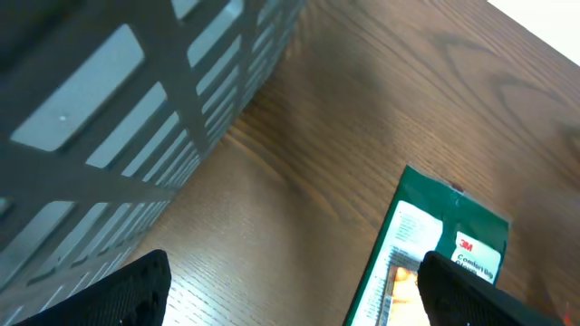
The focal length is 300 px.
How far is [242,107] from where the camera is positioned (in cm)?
27.8

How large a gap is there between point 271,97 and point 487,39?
290mm

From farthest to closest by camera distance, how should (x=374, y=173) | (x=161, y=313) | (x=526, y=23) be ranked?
(x=526, y=23), (x=374, y=173), (x=161, y=313)

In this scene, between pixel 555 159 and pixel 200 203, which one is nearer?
pixel 200 203

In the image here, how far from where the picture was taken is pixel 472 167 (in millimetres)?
332

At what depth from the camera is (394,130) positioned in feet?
1.058

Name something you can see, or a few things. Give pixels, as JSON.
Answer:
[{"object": "grey mesh basket", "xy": [108, 108]}]

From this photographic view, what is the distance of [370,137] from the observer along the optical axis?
1.037ft

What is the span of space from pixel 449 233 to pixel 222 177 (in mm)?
236

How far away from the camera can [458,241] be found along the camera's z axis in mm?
300

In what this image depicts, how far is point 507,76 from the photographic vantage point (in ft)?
1.196

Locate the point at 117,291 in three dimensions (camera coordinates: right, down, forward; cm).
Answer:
(-4.2, 3.1, 7.0)

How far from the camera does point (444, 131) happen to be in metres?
0.334

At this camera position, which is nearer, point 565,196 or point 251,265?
point 251,265

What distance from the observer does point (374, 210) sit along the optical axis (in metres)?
0.302

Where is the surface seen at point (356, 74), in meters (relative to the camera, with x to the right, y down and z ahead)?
(0.072, -0.099, 0.326)

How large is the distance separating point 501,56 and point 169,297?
464 millimetres

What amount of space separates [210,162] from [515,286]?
0.348 m
